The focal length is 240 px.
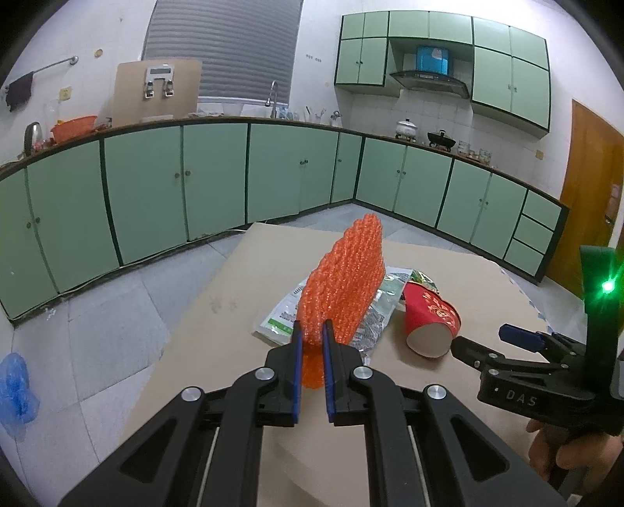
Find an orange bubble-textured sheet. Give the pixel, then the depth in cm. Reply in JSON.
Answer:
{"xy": [343, 281], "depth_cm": 14.6}

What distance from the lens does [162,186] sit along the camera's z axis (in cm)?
101.5

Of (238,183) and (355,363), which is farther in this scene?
(238,183)

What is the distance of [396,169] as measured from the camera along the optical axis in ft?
6.66

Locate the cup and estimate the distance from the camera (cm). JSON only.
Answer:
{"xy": [429, 320], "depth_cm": 20.6}

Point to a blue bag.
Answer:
[16, 386]

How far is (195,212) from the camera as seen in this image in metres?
1.24

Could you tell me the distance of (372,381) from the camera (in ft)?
0.24

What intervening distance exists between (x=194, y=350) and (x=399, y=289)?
0.23m

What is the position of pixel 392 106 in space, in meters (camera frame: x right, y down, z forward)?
(0.919, -1.826, 2.195)

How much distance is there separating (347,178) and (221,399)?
2.36 metres

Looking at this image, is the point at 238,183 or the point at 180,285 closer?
the point at 180,285

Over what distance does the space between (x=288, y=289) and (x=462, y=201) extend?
2.02 meters

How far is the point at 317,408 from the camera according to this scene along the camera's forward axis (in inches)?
6.60

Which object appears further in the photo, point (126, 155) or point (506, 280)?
point (126, 155)

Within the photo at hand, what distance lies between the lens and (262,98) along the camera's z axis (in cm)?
167.5

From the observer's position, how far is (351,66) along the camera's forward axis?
6.286 ft

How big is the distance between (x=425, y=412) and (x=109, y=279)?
145.7 centimetres

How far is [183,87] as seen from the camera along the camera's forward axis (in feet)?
3.13

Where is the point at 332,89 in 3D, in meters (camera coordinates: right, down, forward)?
(0.222, -1.993, 2.167)
